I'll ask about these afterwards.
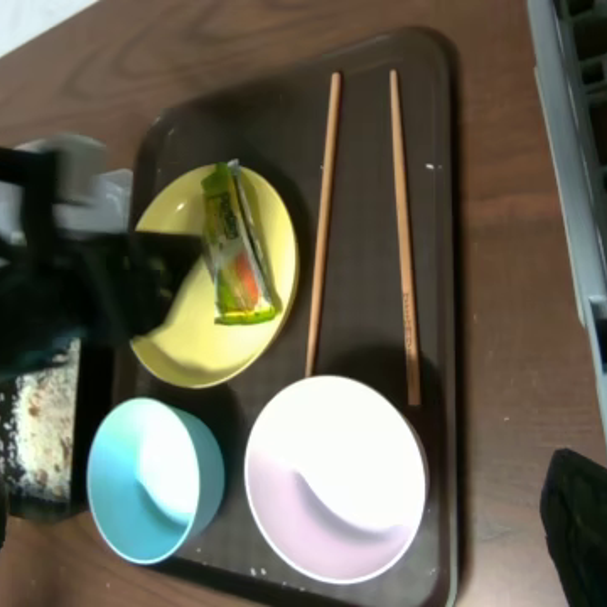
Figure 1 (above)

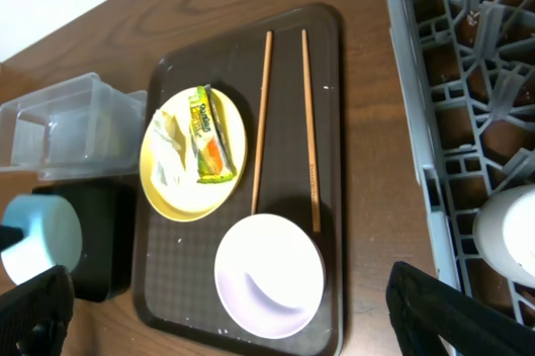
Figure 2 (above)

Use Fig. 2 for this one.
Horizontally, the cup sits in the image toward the right.
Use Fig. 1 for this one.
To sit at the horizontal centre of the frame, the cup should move right.
